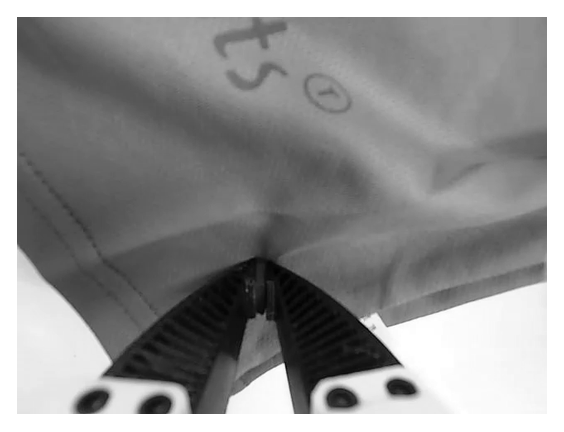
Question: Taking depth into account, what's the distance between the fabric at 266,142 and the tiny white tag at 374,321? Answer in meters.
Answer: 0.087

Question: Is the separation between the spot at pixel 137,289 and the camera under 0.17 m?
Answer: Yes.

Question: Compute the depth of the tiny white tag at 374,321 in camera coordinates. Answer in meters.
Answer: 0.154

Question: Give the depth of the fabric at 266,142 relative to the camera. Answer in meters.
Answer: 0.117

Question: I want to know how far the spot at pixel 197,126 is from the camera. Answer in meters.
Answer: 0.111

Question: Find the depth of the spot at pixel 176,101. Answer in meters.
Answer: 0.106

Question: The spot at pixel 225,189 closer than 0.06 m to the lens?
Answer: No.

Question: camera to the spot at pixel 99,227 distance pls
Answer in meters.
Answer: 0.114

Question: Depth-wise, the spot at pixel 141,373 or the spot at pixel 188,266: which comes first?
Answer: spot at pixel 141,373

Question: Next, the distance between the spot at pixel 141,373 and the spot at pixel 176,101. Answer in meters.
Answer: 0.071

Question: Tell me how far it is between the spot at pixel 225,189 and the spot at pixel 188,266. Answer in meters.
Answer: 0.030

